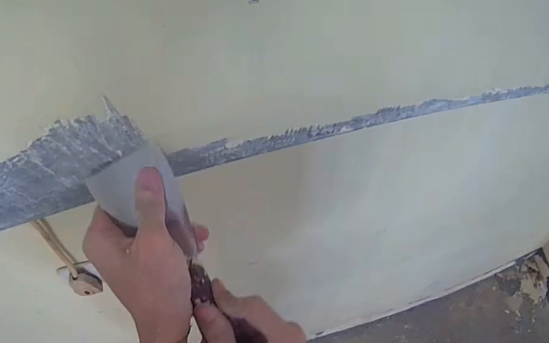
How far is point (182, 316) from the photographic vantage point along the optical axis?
0.238 metres

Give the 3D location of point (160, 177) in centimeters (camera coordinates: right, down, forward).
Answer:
(-8.1, 0.4, 25.6)

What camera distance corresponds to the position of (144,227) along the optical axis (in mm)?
235

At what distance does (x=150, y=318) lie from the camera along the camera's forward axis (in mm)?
225

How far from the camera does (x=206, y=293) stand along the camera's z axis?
0.264 meters

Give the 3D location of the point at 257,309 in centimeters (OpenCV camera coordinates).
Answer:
(-1.0, 10.0, 25.9)

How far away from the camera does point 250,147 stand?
0.962 ft

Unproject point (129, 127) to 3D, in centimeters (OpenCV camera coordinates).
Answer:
(-9.7, -3.2, 23.9)

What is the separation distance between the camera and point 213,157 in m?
0.288

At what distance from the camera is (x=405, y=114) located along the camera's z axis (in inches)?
12.37

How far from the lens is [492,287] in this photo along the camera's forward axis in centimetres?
144.3

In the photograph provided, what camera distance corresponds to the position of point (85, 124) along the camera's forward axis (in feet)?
0.734
